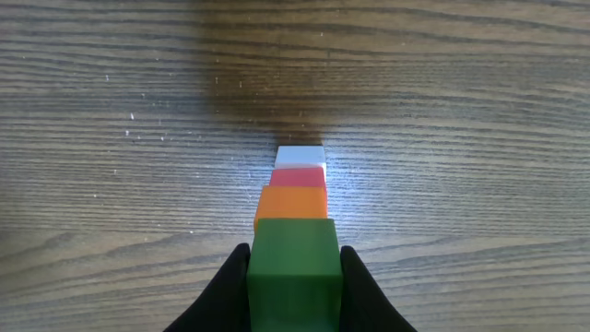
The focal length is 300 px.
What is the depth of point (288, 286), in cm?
7.6
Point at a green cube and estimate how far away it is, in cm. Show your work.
Pixel: (293, 278)
Edge pixels: (247, 275), (341, 275)
Size in the image = 341 − 247 = 94 px
True size ≈ 2.4 cm
Depth = focal length × true size / size in the image = 300 × 2.4 / 94 = 7.7 cm
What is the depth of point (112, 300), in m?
0.226
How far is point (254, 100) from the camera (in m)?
0.165
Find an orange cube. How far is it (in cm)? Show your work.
Pixel: (288, 202)
Edge pixels: (257, 208), (326, 208)
Size in the image = 326 − 257 = 69 px
True size ≈ 2.5 cm
Depth = focal length × true size / size in the image = 300 × 2.5 / 69 = 10.9 cm
